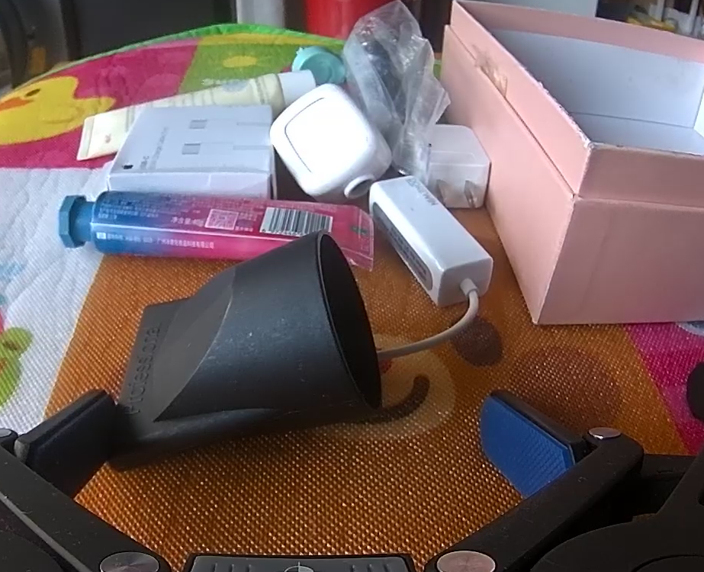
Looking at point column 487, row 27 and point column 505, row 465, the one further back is point column 487, row 27.
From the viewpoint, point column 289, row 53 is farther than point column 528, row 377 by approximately 22.7 cm.
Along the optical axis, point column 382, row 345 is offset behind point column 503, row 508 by 4.3 cm.
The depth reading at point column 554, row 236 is 17.3 cm.
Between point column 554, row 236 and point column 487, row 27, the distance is 18.7 cm.
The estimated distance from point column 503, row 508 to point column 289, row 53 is 36.1 cm.
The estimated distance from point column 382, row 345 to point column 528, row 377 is 4.9 cm.
